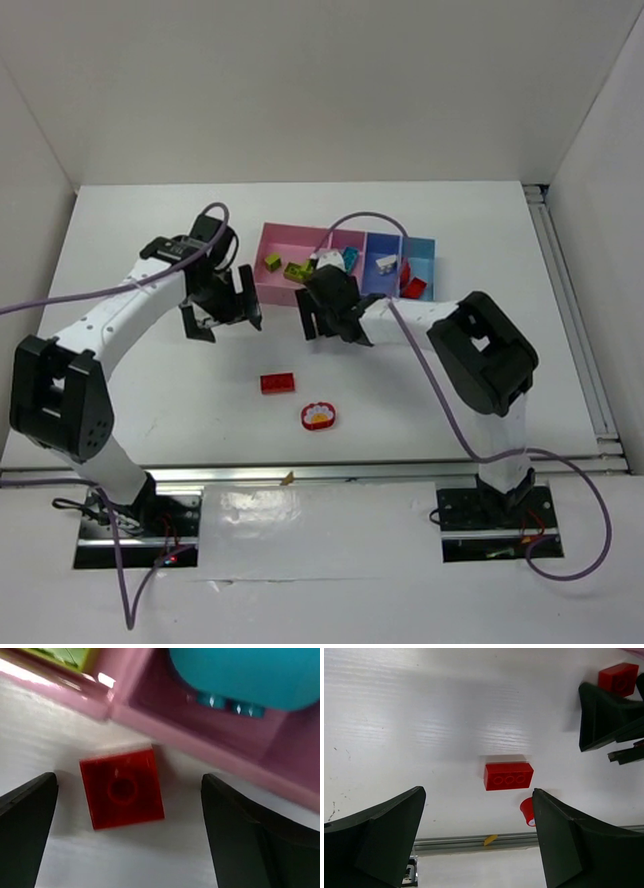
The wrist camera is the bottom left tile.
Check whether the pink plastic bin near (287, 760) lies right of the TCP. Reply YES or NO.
YES
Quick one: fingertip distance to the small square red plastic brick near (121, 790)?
18 mm, roughly.
